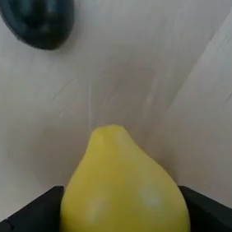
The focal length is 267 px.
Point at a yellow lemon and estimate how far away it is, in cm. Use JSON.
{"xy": [124, 209], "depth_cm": 7.5}
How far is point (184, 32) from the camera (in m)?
0.095
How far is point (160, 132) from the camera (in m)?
0.103
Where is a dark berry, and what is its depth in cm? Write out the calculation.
Pixel: (37, 21)
Endpoints: (6, 25), (72, 25)
Span in the image = 72 - 6 = 66 px
Real span ≈ 2.2 cm
Depth = focal length × real span / span in the image = 267 × 2.2 / 66 = 8.9 cm
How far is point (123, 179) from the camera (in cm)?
7.8
